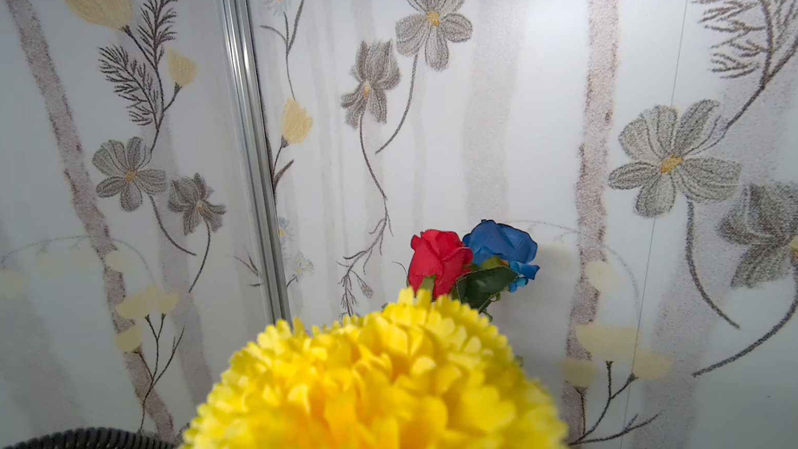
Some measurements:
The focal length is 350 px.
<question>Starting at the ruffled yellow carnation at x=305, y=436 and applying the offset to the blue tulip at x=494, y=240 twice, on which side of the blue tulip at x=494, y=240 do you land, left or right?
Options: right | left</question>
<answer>right</answer>
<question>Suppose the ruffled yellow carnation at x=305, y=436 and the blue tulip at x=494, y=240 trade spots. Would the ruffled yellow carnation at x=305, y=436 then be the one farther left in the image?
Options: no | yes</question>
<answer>no</answer>
